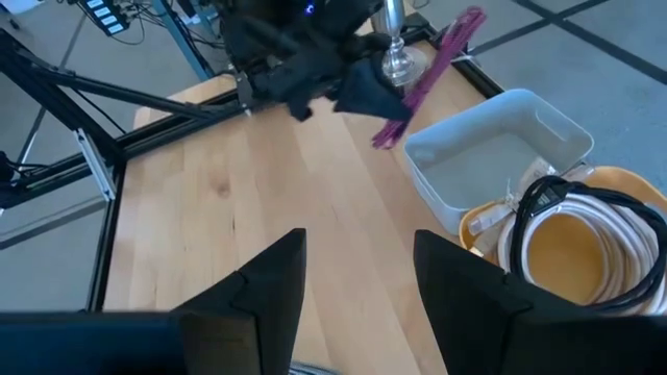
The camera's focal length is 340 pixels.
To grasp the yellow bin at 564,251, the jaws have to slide right.
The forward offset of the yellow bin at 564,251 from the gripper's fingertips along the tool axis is 0.246 meters.
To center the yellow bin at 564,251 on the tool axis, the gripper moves 0.261 meters to the right and 0.154 meters down.
